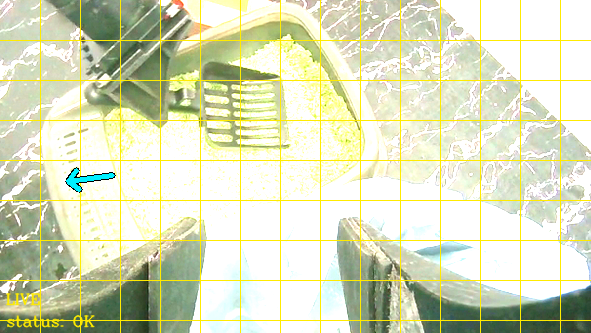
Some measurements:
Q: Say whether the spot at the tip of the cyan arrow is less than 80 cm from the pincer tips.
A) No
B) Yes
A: B
